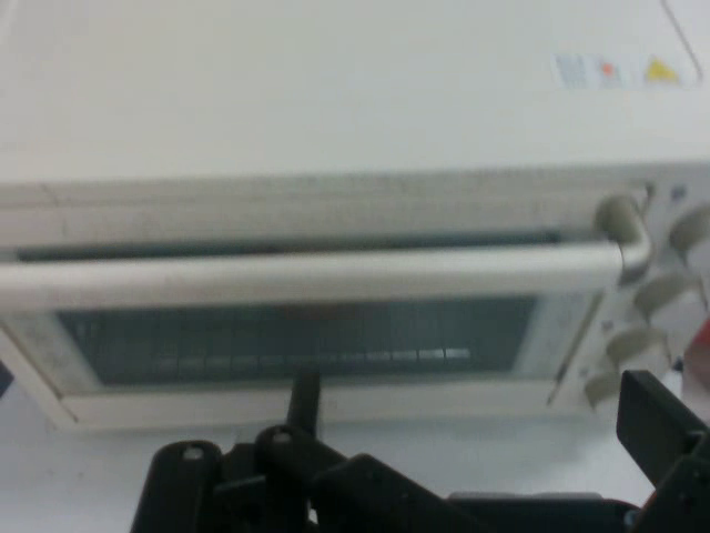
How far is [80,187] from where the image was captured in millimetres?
343

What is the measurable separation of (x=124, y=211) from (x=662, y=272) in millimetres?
315

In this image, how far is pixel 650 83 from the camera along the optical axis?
38.0cm

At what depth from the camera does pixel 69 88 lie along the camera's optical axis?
38.3cm

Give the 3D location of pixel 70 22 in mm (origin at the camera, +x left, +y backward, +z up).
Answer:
(177, -420, 151)

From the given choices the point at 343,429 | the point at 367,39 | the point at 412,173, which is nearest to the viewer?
the point at 412,173

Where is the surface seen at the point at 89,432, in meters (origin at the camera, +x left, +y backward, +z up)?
(0.233, -0.591, -0.146)

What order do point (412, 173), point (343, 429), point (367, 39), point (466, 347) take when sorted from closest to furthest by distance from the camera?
1. point (412, 173)
2. point (367, 39)
3. point (466, 347)
4. point (343, 429)

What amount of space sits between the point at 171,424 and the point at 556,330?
31.9 centimetres

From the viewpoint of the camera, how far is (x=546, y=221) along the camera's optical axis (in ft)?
1.220

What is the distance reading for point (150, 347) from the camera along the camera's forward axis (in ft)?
1.673

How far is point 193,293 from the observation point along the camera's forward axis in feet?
1.106

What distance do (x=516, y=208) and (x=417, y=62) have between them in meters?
0.105

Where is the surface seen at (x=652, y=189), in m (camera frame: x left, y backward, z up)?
(-0.157, -0.358, 0.040)

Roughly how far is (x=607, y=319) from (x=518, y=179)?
0.504 ft

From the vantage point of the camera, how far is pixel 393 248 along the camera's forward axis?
1.254 feet

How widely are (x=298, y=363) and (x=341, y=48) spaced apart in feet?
0.778

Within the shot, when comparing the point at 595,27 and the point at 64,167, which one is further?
the point at 595,27

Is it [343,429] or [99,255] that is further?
[343,429]

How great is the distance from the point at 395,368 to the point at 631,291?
179 millimetres

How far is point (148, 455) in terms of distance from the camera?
22.77 inches

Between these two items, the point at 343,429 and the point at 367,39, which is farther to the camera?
the point at 343,429

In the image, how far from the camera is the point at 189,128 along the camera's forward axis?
362 mm
